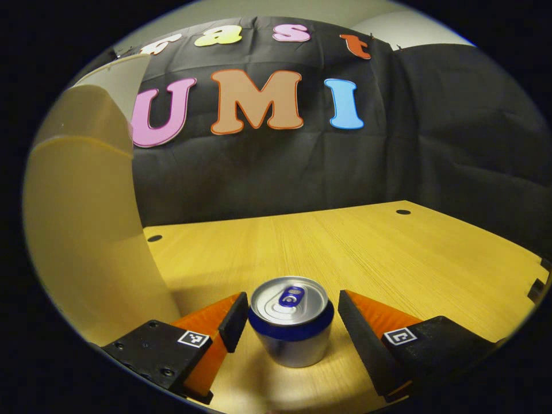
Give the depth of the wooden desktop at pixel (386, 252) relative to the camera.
0.331 m
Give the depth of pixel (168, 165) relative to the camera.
0.539 m
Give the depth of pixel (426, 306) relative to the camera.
0.159 m
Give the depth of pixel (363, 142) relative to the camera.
0.605 m
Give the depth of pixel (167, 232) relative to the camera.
0.540 m
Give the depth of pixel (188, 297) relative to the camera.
0.246 m
